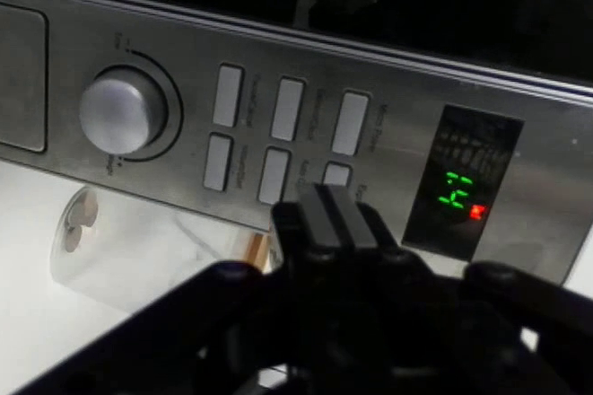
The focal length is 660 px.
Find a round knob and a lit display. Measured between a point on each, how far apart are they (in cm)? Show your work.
Round knob: pixel (121, 111), depth ≈ 23.8 cm
Lit display: pixel (448, 187), depth ≈ 21.7 cm
Difference in the image plane ≈ 11.4 cm
Depth difference = 23.8 − 21.7 = 2.1 cm
Straight-line distance = √(difference in the image plane² + depth difference²) = √(11.4² + 2.1²) = 11.6 cm
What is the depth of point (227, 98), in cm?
23.3
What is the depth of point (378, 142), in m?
0.219
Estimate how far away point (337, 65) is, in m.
0.215
